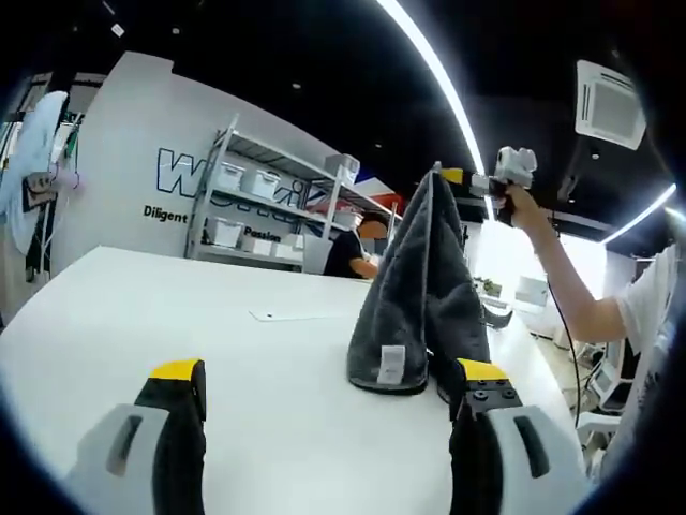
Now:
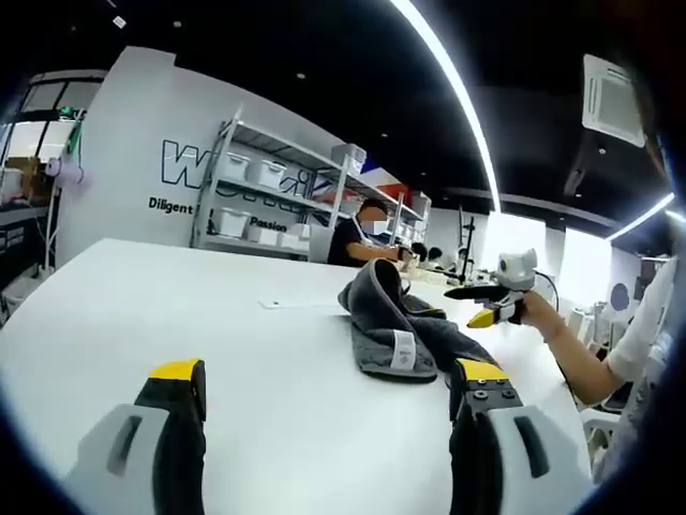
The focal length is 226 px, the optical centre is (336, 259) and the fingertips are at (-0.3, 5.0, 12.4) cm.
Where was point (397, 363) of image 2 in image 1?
[383, 379]
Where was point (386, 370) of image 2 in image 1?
[373, 385]
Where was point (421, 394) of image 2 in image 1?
[411, 404]
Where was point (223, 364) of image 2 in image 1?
[218, 373]
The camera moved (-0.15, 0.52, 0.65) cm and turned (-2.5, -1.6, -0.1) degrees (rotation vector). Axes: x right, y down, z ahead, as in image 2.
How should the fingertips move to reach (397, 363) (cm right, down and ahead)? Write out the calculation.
Same point in image 1: (383, 379)
Lens distortion: too large to triangulate
Depth by eye: about 24.1 cm
Right of the camera: about 7.2 cm
Down from the camera: about 12.2 cm
Offset = (right, down, depth) - fingertips = (7.2, 12.2, 24.1) - (-0.3, 5.0, 12.4) = (7.5, 7.2, 11.7) cm
Would closing now pinch that exact spot? no
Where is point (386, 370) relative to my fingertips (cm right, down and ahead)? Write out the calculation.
Same point in image 1: (373, 385)
Lens distortion: too large to triangulate
Depth by eye: about 24.0 cm
Right of the camera: about 5.9 cm
Down from the camera: about 13.1 cm
Offset = (right, down, depth) - fingertips = (5.9, 13.1, 24.0) - (-0.3, 5.0, 12.4) = (6.2, 8.1, 11.6) cm
Would closing now pinch that exact spot? no
